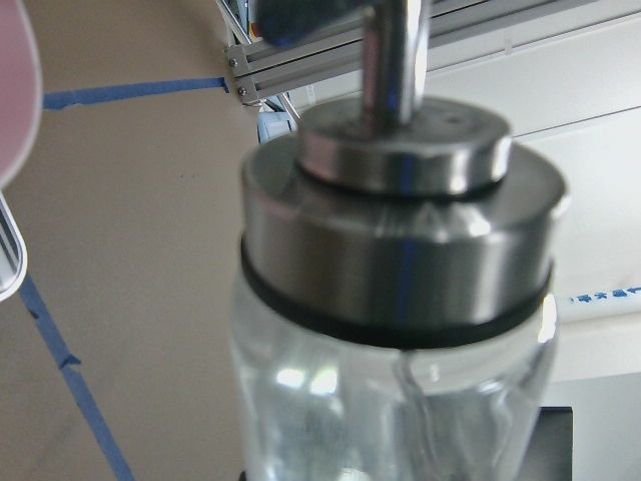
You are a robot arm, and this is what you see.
How far does the point at (x=80, y=189) sit from the point at (x=64, y=58) in centimeters? -> 8 centimetres
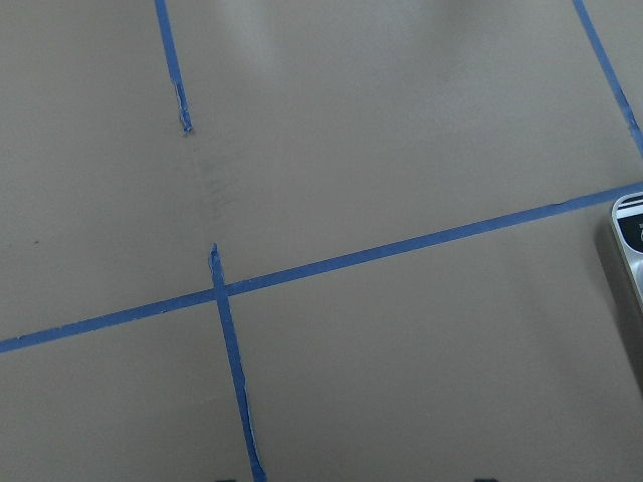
How far does the point at (x=495, y=311) sit from the point at (x=286, y=300) in centimeters? -> 18 centimetres
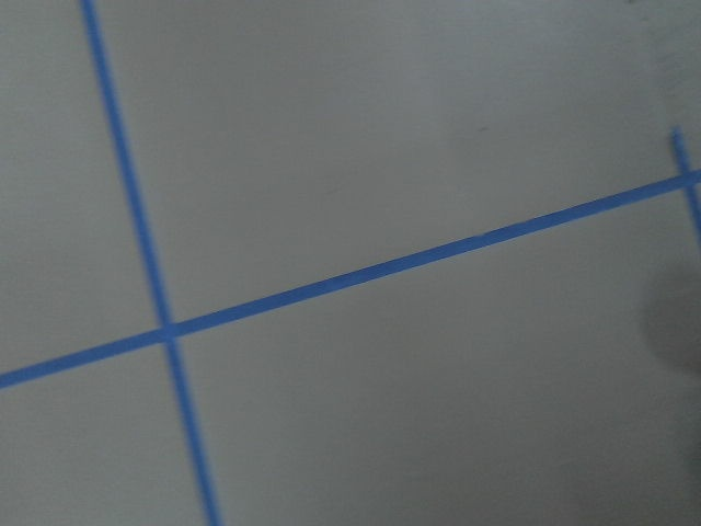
How far does the point at (x=259, y=366) sit from the point at (x=198, y=301) in centimeters? -> 6 centimetres
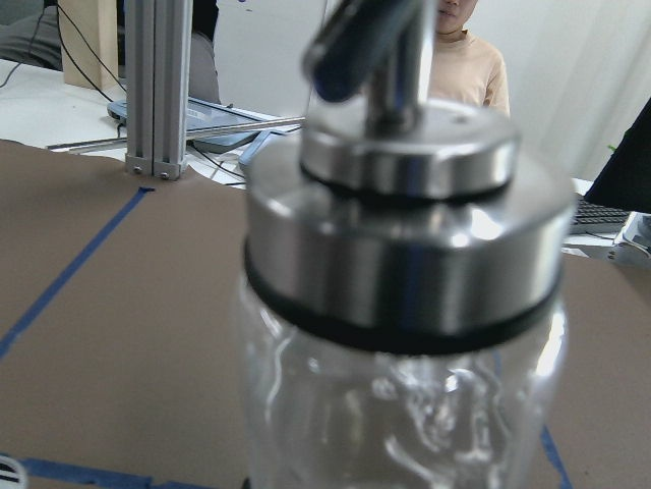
How far does the point at (x=7, y=358) sit from the point at (x=118, y=217) in centimeters? -> 20 centimetres
